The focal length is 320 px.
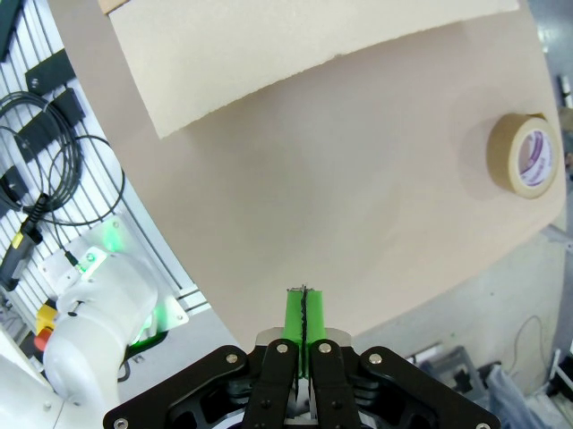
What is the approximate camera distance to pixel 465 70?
0.329 m

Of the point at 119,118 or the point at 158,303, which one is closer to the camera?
the point at 119,118

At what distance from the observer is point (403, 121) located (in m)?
0.348

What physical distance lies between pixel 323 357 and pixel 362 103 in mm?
305

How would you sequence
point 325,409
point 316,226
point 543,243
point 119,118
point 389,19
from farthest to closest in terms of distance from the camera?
point 543,243
point 316,226
point 119,118
point 389,19
point 325,409

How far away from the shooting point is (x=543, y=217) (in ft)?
1.383

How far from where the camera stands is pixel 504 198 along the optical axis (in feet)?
1.311

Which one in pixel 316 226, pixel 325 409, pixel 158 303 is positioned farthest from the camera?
pixel 158 303

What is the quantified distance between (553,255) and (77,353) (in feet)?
7.475

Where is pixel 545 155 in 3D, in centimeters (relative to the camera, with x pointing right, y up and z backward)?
(36.1, 9.3, -34.3)

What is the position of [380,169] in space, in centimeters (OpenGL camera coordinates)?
(11.0, 6.3, -36.7)

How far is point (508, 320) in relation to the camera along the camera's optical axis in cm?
166.8

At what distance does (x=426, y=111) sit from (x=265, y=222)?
0.235 meters

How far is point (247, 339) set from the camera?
0.435 meters

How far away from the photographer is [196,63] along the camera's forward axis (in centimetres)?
19.2

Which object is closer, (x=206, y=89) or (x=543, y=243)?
(x=206, y=89)

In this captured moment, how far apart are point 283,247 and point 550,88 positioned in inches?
18.41

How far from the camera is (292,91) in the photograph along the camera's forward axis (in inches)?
12.84

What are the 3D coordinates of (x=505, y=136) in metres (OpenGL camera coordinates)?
(0.276, 0.109, -0.335)

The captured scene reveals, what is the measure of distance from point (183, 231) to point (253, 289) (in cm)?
11.5

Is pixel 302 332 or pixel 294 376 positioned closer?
pixel 294 376

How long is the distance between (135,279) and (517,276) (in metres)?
1.929

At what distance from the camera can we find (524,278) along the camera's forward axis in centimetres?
155.8
